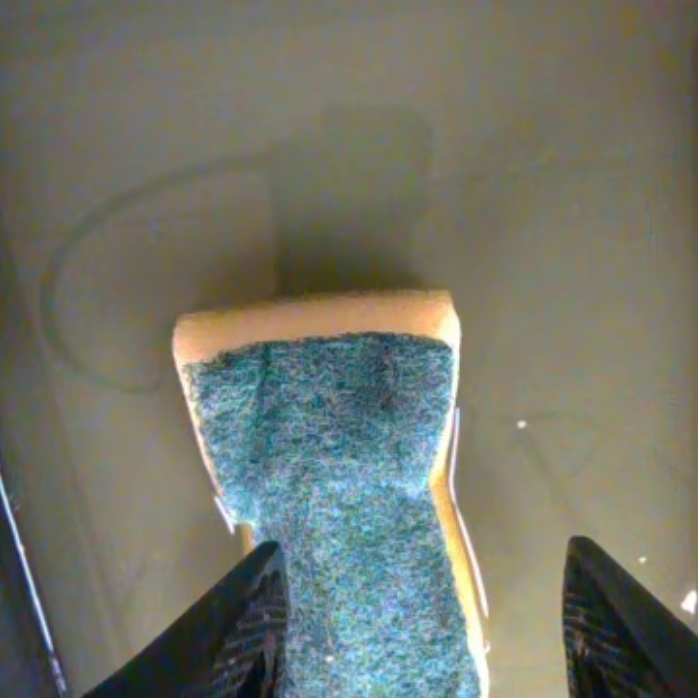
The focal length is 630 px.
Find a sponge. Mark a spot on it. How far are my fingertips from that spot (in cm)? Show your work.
Where the fingertips would meet: at (423, 573), depth ≈ 9.5 cm
Sponge: at (342, 466), depth ≈ 11.7 cm
Ahead = object depth - fingertip depth = 11.7 - 9.5 = 2.2 cm
Right of the fingertips ≈ -1.5 cm
Down from the fingertips ≈ -1.2 cm
Distance = sqrt(ahead^2 + right^2 + down^2) = sqrt(2.2^2 + (-1.5)^2 + (-1.2)^2) = 2.9 cm
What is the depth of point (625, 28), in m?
0.125
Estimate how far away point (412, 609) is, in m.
0.127
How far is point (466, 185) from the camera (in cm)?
13.0
